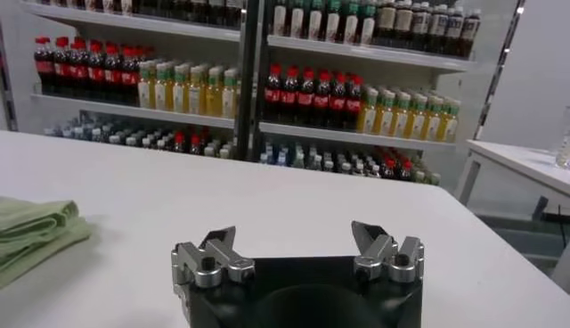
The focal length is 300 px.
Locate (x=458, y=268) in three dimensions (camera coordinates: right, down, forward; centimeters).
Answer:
(20.7, 12.3, 35.7)

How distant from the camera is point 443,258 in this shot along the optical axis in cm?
37.5

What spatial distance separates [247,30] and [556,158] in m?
1.19

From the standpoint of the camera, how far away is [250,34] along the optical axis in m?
1.11

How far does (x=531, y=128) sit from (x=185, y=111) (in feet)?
6.95

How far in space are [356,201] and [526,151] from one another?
987mm

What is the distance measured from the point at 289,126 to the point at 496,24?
89.9 cm

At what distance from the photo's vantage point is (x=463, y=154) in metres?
1.33

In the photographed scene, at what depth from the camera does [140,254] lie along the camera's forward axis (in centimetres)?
30.8

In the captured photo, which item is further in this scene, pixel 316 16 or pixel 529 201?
pixel 529 201

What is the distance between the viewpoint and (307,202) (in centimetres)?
47.0

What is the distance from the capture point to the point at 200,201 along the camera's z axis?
1.399 ft

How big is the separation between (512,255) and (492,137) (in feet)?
6.15

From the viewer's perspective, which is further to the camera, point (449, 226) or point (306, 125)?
point (306, 125)

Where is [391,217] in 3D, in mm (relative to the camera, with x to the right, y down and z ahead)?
(161, 77, 461)

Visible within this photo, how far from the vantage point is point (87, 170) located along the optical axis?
47.5 cm

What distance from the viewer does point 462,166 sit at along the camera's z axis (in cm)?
136.7

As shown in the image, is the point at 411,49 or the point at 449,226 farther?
the point at 411,49

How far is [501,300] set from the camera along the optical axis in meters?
0.31

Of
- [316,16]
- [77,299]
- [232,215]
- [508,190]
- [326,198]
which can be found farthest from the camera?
[508,190]

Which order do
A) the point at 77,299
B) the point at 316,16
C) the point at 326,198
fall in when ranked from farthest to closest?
the point at 316,16 → the point at 326,198 → the point at 77,299

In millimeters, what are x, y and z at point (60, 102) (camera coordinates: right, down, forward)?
(-974, -275, 1248)

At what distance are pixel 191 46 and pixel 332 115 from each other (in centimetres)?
80.5
